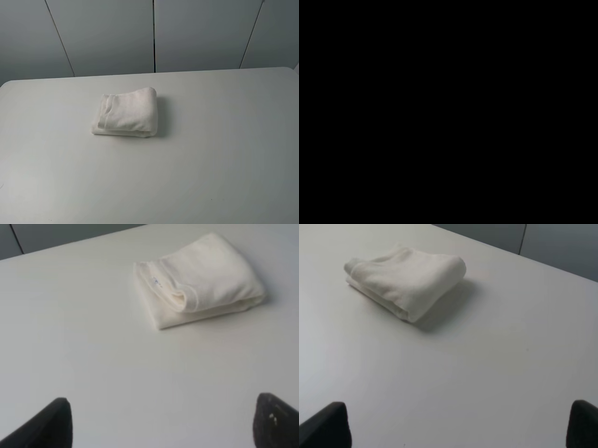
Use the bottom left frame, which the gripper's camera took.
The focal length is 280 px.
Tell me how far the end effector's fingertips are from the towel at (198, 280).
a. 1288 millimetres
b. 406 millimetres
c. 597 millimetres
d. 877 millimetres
b

